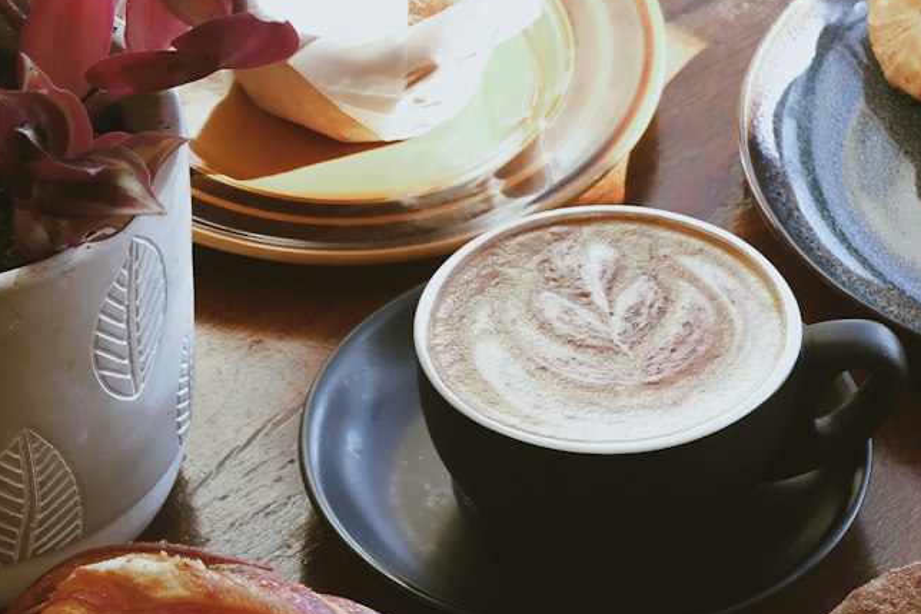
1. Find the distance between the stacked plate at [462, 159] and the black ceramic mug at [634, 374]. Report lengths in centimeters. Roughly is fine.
~18 centimeters
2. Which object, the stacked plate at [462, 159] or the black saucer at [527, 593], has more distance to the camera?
the stacked plate
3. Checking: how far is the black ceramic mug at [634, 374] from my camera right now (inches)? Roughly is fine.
~32 inches
